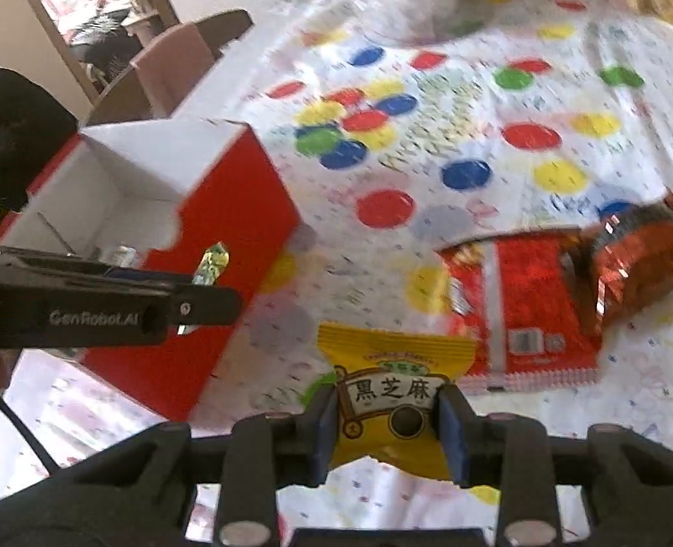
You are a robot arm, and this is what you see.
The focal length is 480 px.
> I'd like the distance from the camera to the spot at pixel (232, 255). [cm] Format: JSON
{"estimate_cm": 36.1}
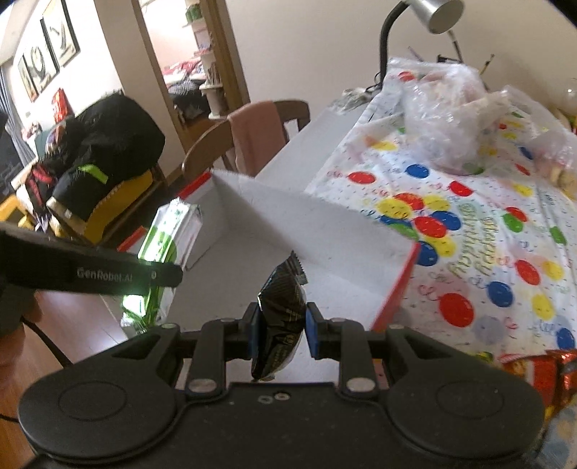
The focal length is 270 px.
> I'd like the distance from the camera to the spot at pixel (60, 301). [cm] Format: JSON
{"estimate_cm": 138.4}
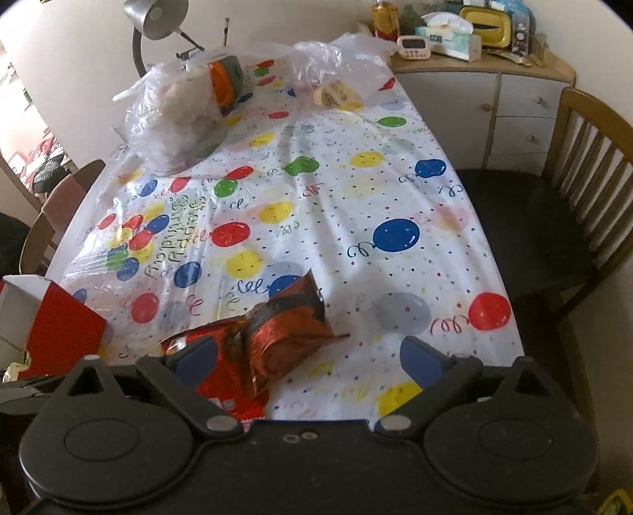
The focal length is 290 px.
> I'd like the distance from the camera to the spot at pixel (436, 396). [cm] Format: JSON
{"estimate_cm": 6.6}
